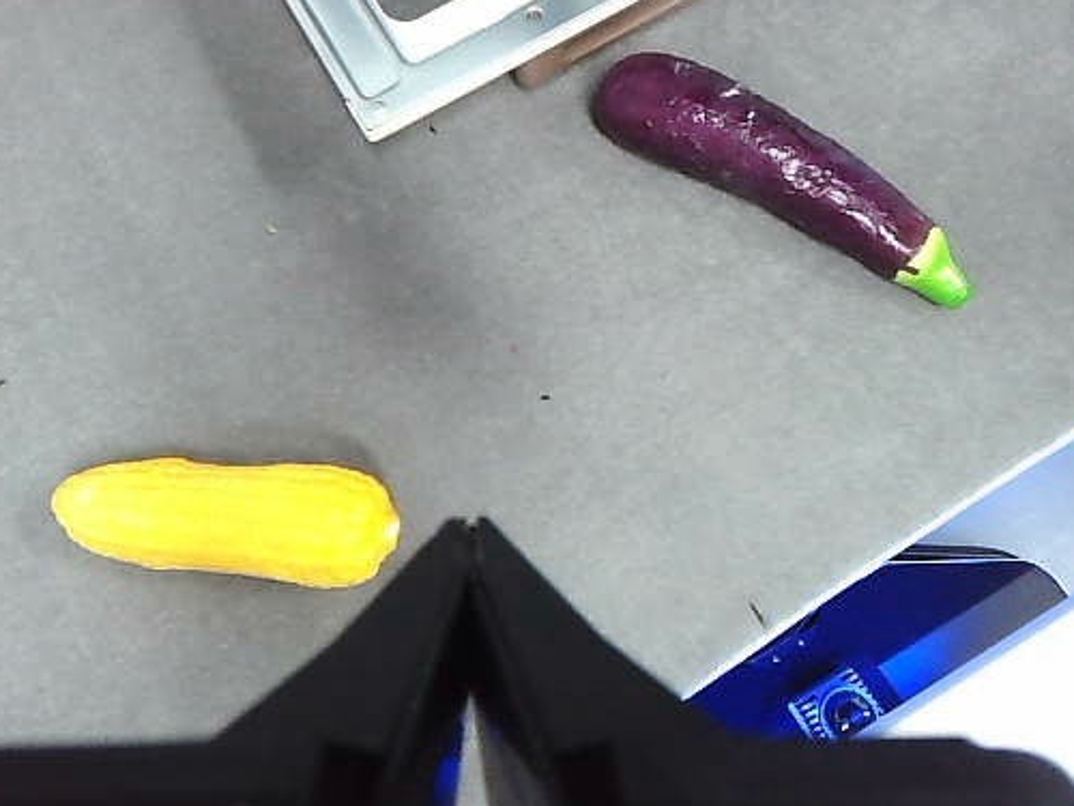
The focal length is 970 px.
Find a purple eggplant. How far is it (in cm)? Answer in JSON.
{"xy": [673, 110], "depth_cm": 40.2}
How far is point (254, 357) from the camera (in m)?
0.419
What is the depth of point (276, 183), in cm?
44.2
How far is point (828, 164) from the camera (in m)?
0.392
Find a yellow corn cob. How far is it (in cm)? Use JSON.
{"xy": [291, 523], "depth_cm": 35.1}
